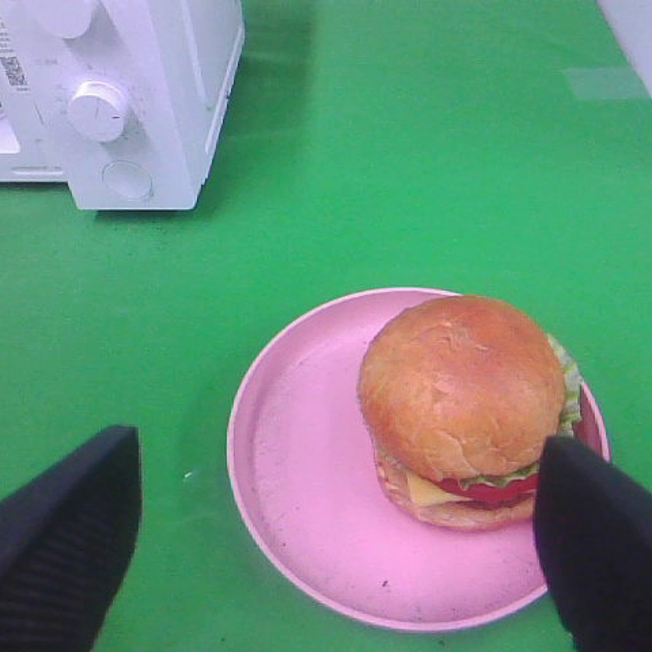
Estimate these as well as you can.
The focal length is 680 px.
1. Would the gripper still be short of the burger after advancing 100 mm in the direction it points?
Yes
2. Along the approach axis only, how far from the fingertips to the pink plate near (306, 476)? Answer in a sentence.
The pink plate is 223 mm ahead.
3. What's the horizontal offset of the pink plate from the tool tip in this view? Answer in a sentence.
My estimate is 17 mm to the left.
